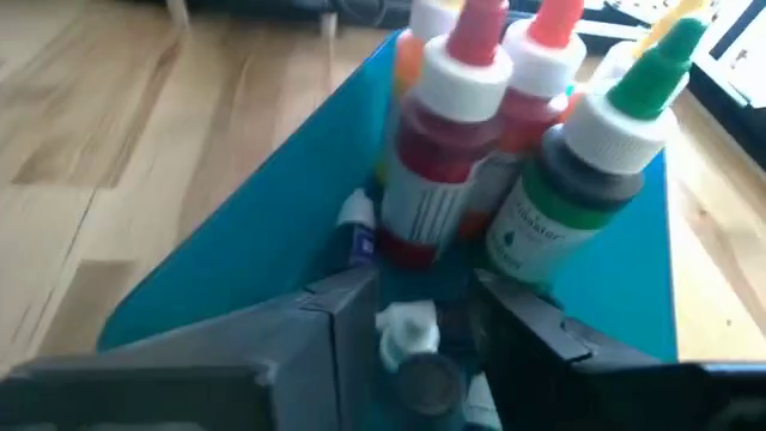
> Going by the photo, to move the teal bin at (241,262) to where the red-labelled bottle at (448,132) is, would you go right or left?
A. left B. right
B
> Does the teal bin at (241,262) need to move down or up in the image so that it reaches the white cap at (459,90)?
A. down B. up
B
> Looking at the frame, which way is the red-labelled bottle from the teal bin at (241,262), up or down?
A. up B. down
A
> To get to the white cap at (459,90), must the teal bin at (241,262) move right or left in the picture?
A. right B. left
A
